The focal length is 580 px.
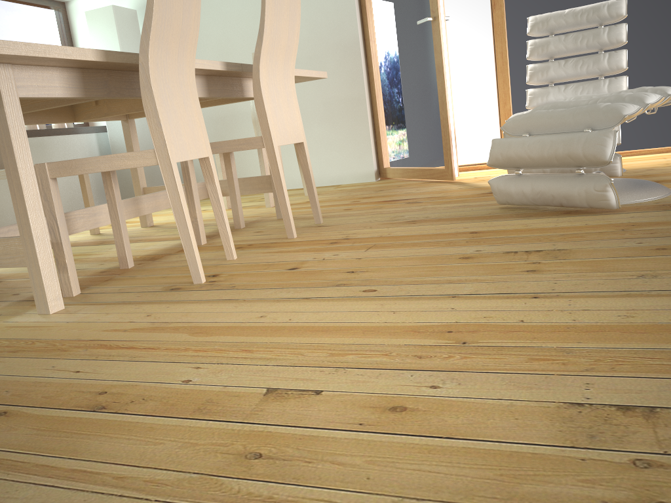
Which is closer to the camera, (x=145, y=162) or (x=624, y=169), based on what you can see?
(x=145, y=162)

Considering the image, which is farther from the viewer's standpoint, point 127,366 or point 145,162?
point 145,162

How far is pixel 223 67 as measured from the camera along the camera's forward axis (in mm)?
2381

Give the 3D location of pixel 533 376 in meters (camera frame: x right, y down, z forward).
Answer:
(0.32, 0.23, 0.93)

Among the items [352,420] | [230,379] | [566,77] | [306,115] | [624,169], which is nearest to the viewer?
[352,420]

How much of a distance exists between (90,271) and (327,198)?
175 centimetres

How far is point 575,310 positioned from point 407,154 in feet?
9.84

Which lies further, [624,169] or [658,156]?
[658,156]

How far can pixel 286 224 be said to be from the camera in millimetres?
2440

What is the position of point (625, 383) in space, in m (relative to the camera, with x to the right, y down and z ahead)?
(0.44, 0.22, 0.87)

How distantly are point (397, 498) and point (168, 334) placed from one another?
85 cm

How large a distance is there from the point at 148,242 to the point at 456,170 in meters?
1.93

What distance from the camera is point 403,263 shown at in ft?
5.82

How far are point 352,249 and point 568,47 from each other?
2.28 m

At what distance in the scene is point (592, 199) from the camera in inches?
83.9

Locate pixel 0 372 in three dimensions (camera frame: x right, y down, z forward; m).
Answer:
(-0.73, 0.30, 1.27)

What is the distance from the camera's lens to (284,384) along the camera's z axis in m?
1.02

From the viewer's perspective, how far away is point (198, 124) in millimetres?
2048

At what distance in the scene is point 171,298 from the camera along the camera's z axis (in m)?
1.72

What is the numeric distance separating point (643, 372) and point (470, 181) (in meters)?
2.81

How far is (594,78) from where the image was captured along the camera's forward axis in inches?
153

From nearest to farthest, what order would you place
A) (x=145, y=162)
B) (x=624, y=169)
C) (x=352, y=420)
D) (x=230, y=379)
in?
(x=352, y=420), (x=230, y=379), (x=145, y=162), (x=624, y=169)

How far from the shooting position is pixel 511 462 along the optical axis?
2.35 feet
